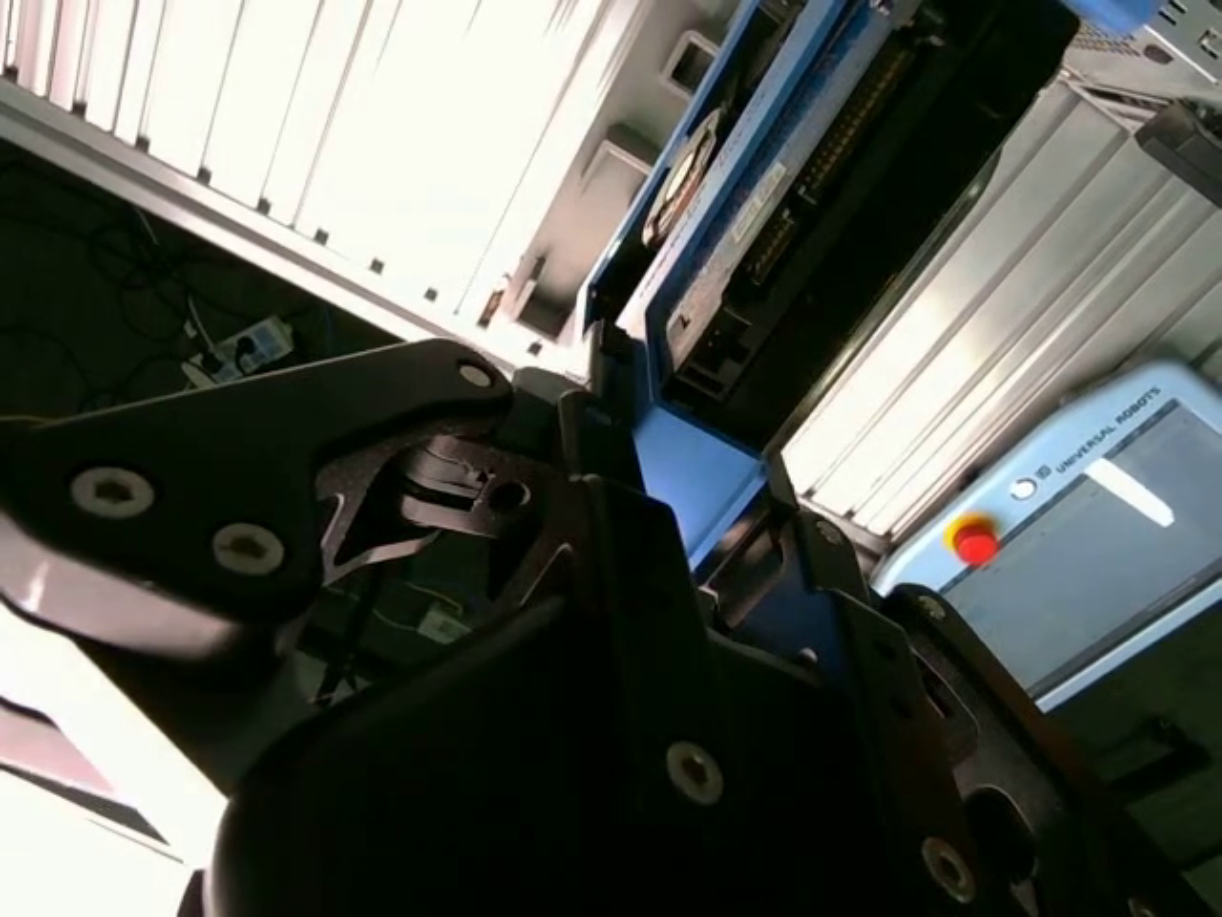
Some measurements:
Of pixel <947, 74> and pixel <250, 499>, pixel <947, 74> is lower.
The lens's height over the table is 0.49 meters.
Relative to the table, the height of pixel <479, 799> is 0.45 meters.
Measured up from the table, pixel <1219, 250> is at 0.00 meters.
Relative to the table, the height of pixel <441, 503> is 0.40 meters.
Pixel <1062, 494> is 0.03 meters above the table.
